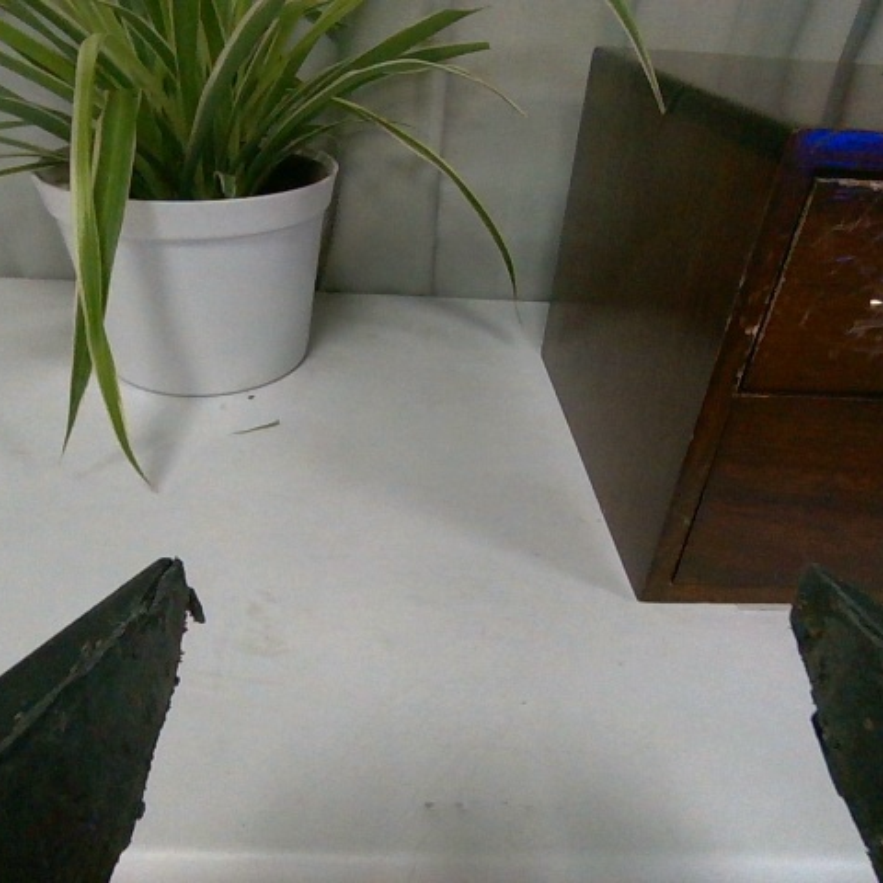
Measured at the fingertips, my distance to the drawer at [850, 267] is 9 inches.
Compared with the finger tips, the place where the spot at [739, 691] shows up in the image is lower.
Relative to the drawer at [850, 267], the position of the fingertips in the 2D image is lower.
